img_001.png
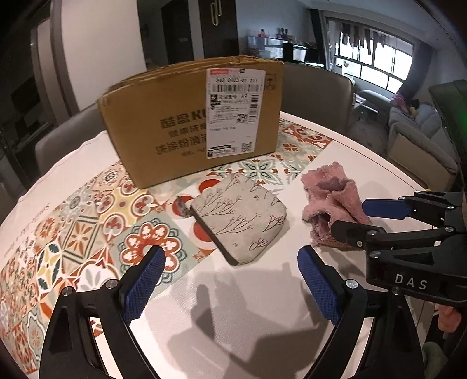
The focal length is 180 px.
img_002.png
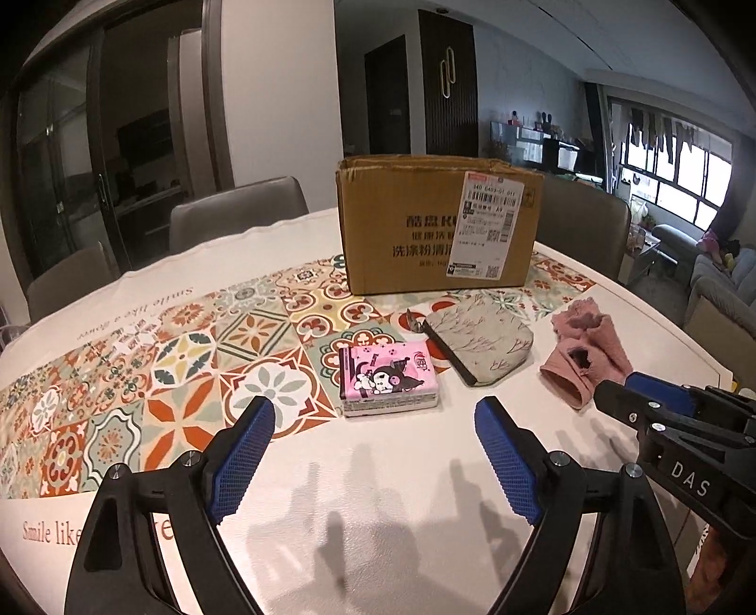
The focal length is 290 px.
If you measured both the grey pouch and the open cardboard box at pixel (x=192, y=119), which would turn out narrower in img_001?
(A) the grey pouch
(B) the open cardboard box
A
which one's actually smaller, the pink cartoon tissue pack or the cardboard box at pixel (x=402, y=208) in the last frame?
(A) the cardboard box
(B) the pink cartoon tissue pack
B
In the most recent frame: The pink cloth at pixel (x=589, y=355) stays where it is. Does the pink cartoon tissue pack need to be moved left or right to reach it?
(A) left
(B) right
B
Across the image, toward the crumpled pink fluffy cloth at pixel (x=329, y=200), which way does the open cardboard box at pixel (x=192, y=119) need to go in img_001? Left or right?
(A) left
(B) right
B
